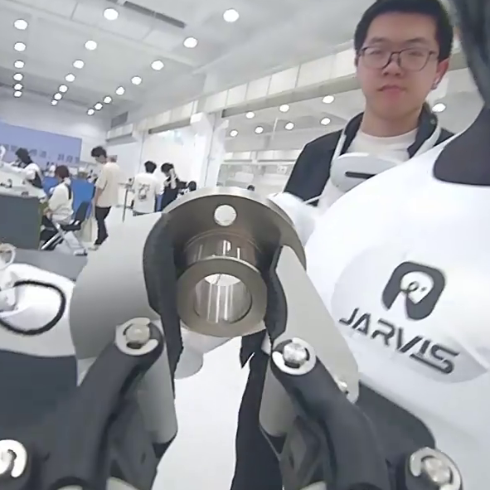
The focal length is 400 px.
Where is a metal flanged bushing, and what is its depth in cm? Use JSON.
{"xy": [226, 235], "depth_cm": 13.3}
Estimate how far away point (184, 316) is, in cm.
13.3
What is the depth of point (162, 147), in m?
7.71
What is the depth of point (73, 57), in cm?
779.4
